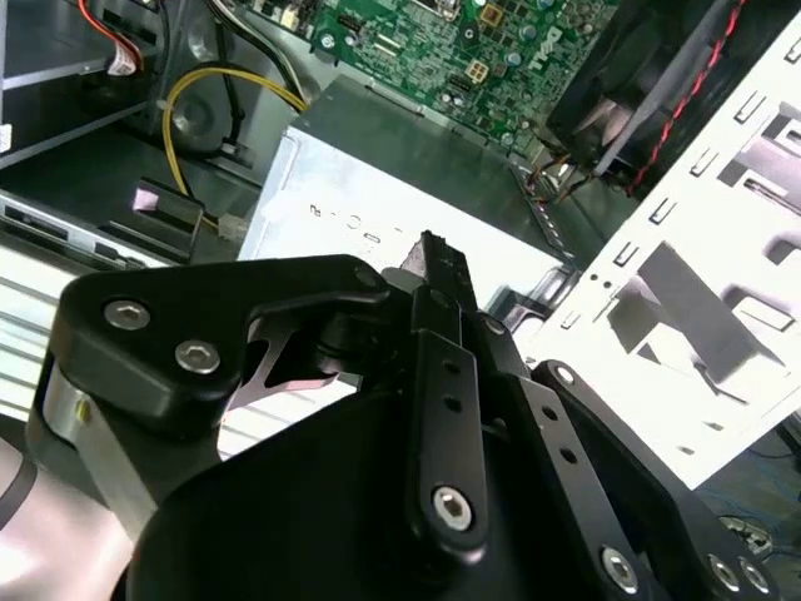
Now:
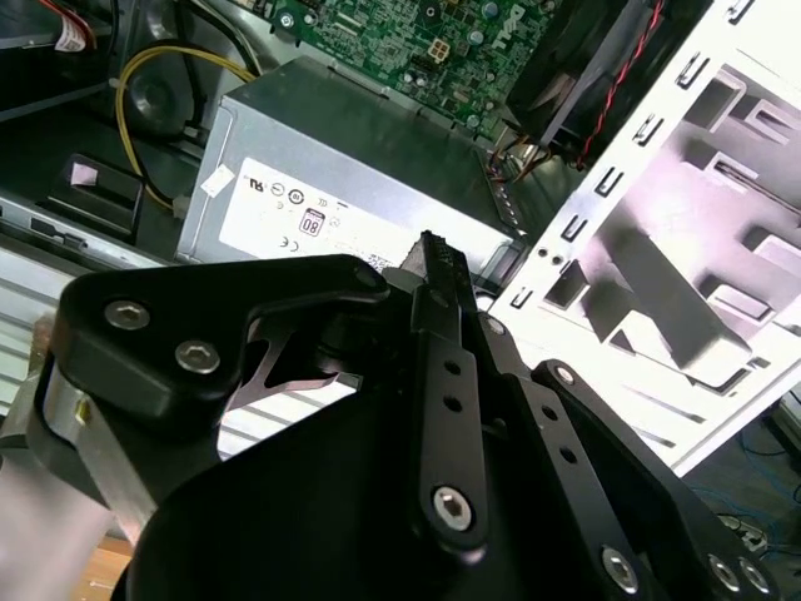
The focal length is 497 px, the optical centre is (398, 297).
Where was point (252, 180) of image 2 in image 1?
[311, 206]
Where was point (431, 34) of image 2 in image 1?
[469, 55]
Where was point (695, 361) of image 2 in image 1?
[730, 375]
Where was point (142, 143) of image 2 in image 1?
[183, 161]
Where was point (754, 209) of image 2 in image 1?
[780, 224]
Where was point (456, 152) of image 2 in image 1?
[490, 168]
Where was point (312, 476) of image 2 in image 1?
on the gripper
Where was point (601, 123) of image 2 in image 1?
[656, 155]
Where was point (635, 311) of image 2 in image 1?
[662, 323]
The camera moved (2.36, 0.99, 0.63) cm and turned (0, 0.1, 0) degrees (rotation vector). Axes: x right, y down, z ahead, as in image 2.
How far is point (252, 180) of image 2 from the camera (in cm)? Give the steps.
In image 1: (311, 206)
Lens distortion: small
Without the rotation = (311, 206) rotated by (0, -0.1, 0) degrees = (310, 206)
Shift in x = 310 − 252 = 58 px
Pixels from centre = 310 − 398 = -88 px
Depth = (focal length × move right − pixels from centre × move ahead) ÷ shift = (497 × 2.36 − (-88) × 0.63) ÷ 58 = (1172.92 − (-55.44)) ÷ 58 = 1228.36 ÷ 58 = 21.2 cm
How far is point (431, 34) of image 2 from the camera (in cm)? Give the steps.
In image 1: (469, 55)
Lens distortion: small
Without the rotation = (469, 55) rotated by (0, -0.1, 0) degrees = (468, 55)
Shift in x = 468 − 431 = 37 px
Pixels from centre = 468 − 398 = 70 px
Depth = (focal length × move right − pixels from centre × move ahead) ÷ shift = (497 × 2.36 − 70 × 0.63) ÷ 37 = (1172.92 − 44.1) ÷ 37 = 1128.82 ÷ 37 = 30.5 cm
